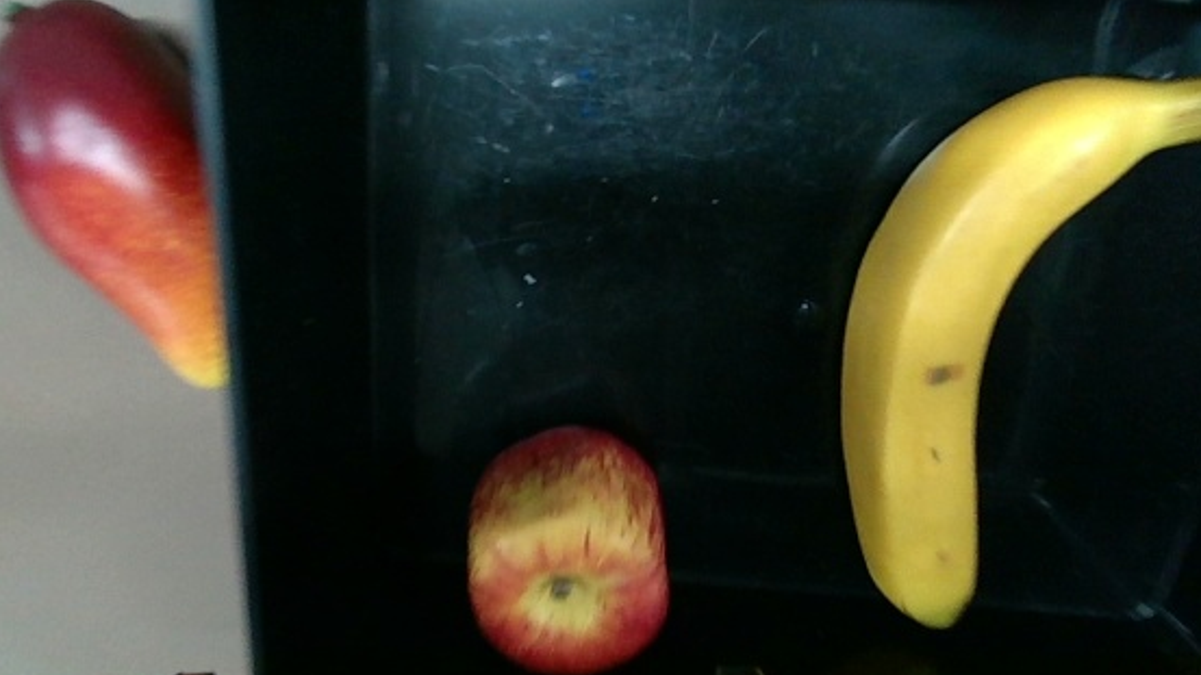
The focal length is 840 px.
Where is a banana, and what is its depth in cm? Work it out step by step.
Location: (943, 339)
Edge pixels: (858, 539), (1101, 78)
Apparent size = √((1101 − 858)² + (539 − 78)²) = 521 px
True size ≈ 15.9 cm
Distance from the camera = focal length × true size / apparent size = 840 × 15.9 / 521 = 25.6 cm
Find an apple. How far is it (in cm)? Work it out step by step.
Location: (570, 548)
Edge pixels: (468, 551), (665, 551)
Apparent size = 665 − 468 = 197 px
True size ≈ 6.1 cm
Distance from the camera = focal length × true size / apparent size = 840 × 6.1 / 197 = 26.0 cm
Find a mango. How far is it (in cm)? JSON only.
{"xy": [105, 185], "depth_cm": 23.0}
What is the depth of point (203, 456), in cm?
32.3
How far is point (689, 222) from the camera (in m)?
0.277
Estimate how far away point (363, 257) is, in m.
0.281
